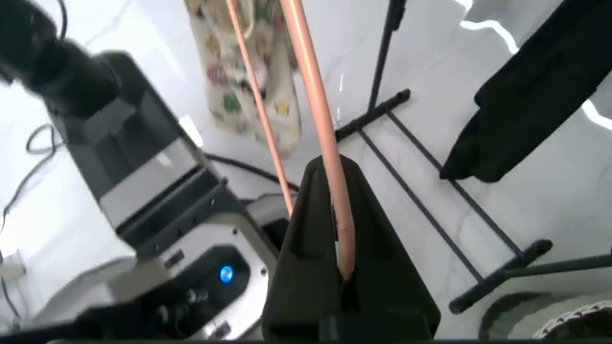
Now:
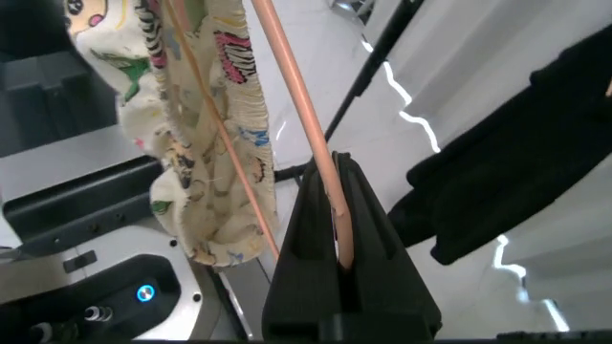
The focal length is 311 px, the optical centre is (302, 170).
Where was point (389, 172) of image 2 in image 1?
[457, 98]
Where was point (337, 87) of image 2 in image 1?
[381, 20]
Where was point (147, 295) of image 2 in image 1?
[228, 275]
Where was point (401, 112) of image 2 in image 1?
[462, 22]
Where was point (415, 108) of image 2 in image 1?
[479, 11]
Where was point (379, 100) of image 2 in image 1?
[431, 17]
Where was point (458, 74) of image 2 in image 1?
out of view
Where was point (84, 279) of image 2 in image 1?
[179, 272]
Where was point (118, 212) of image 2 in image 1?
[190, 215]
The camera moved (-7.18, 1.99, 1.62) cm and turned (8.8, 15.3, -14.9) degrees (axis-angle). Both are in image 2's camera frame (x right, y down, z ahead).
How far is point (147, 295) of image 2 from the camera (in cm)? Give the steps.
Same point in image 1: (228, 275)
Lens distortion: small
Without the rotation = (228, 275) rotated by (-8.8, -15.3, 14.9) degrees = (86, 309)
Parallax in x = 86 - 147 = -61 px
Pixels from centre = 86 - 302 = -216 px
Depth = (focal length * move right - pixels from centre * move ahead) / parallax = (311 * (-7.18) - (-216) * 1.62) / (-61) = (-2232.98 - (-349.92)) / (-61) = -1883.06 / (-61) = 30.9 cm
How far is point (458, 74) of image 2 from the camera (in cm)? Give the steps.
Same point in image 1: out of view, so can't triangulate
Depth ~ 138.6 cm
